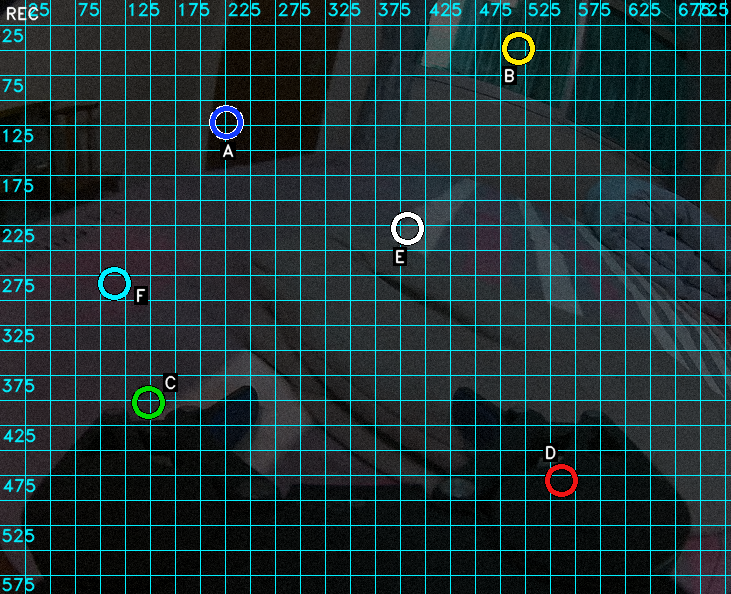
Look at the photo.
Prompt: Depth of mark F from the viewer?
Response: 0.204 m

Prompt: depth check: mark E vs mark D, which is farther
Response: mark E

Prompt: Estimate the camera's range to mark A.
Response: 1.874 m

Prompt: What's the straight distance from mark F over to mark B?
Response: 1.986 m

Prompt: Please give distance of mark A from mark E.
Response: 2.009 m

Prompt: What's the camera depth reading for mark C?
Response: 0.137 m

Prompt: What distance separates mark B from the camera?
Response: 1.317 m

